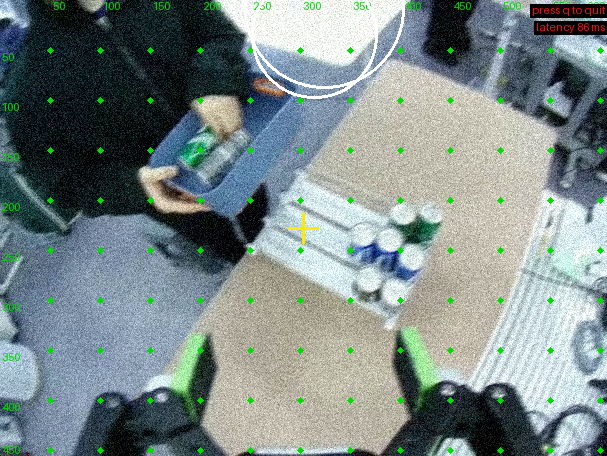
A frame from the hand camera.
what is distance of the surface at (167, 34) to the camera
0.562 metres.

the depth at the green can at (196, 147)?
0.615 metres.

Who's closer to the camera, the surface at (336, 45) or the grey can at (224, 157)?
The grey can at (224, 157).

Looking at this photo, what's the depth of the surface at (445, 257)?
0.740 metres.

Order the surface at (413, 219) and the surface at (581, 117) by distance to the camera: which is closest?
The surface at (413, 219).

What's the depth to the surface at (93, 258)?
1.941 metres.

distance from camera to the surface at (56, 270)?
1.959 metres.

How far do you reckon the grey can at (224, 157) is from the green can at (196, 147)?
0.065 metres.

